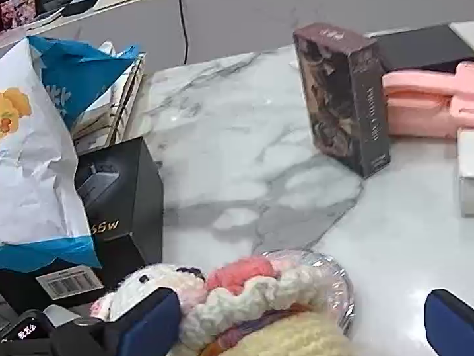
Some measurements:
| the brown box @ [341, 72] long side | 0.095 m. |
